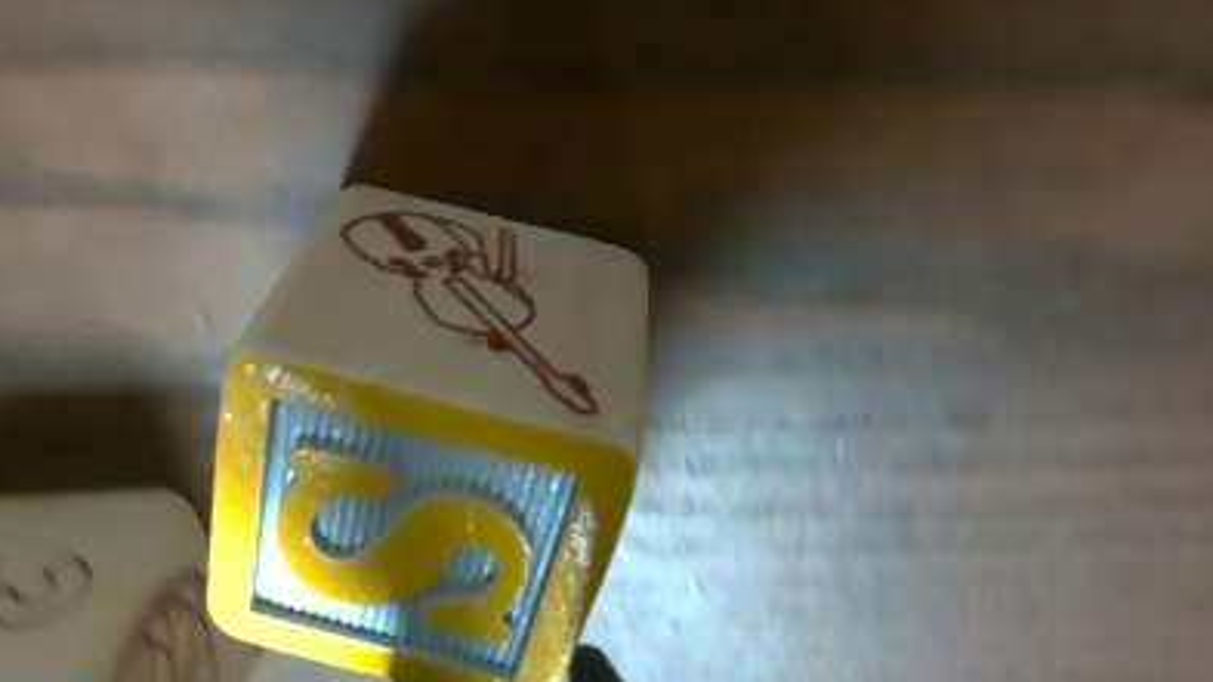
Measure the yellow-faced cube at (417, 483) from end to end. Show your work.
Real size ≈ 4.1 cm
Opposite edges: (373, 671), (481, 214)
Size in the image = √((481 − 373)² + (671 − 214)²) = 470 px
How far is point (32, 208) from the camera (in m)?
0.10
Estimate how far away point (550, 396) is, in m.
0.08
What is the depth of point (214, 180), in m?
0.10
